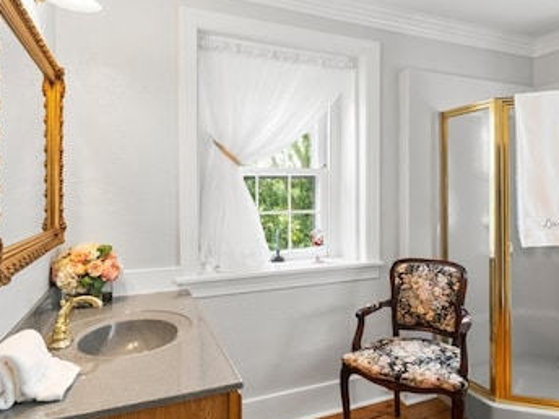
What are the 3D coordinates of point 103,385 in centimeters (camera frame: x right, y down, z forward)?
(-42, 43, 121)

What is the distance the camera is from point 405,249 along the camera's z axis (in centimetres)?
271

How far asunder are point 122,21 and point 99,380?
171 centimetres

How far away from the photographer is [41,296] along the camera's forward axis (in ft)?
6.32

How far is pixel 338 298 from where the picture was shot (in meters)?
2.64

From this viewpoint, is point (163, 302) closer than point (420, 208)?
Yes

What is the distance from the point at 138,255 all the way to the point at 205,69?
3.34ft

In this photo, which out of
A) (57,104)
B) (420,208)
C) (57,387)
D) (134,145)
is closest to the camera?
(57,387)

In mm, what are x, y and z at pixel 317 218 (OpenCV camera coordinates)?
(255, 57, 2844)

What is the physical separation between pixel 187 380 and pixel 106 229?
126cm

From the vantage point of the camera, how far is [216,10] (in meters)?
2.43

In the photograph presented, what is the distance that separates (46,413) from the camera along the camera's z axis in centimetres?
108

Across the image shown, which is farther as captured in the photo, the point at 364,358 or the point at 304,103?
the point at 304,103

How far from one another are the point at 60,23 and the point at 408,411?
2.65 m

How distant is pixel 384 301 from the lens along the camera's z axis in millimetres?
2625

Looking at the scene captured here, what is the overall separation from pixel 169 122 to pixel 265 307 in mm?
1075

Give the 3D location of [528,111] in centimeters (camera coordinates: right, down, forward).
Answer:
(131, -52, 220)

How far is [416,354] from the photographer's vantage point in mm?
2167

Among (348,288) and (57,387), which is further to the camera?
(348,288)

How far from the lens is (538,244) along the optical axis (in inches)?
86.2

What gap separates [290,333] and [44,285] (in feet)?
3.93

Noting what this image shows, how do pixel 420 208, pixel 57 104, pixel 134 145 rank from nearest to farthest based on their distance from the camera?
pixel 57 104 → pixel 134 145 → pixel 420 208

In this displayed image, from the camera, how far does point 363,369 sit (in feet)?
7.08
